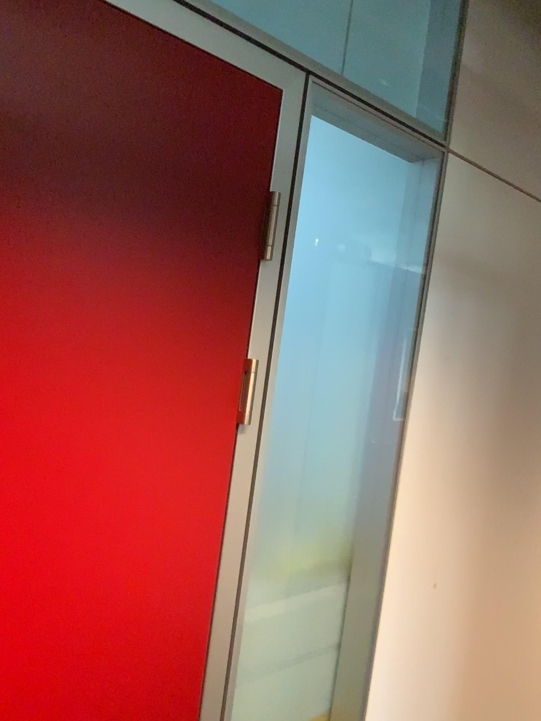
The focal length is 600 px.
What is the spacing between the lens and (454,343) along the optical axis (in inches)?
60.7

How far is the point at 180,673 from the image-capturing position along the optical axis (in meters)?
1.09

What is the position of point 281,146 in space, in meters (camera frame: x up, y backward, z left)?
(0.37, -1.08, -0.02)

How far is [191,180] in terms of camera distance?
98 centimetres

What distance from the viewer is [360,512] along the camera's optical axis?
4.99 ft

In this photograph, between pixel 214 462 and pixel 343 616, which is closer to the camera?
pixel 214 462

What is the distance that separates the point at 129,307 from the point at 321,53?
4.29 feet

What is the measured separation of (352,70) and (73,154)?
46.3 inches

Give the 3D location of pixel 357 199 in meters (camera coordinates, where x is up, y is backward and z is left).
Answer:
(0.36, -1.41, -0.21)

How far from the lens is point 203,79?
97cm

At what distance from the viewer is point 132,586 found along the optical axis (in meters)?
0.99

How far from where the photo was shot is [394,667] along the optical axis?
1554 millimetres

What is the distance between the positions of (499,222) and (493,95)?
0.33 meters

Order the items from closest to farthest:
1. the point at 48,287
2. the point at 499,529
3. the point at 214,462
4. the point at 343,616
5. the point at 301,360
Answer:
1. the point at 48,287
2. the point at 214,462
3. the point at 301,360
4. the point at 343,616
5. the point at 499,529

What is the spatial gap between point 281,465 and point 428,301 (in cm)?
54

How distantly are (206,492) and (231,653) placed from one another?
0.35 m

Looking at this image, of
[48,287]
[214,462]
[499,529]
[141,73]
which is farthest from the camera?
[499,529]

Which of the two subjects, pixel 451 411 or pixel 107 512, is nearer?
pixel 107 512

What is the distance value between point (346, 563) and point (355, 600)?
0.29 feet

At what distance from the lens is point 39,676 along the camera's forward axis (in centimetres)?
90

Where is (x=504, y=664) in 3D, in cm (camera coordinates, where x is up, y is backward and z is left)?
(-104, -201, -79)

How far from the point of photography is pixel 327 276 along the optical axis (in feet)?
4.45

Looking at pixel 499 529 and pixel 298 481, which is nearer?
pixel 298 481
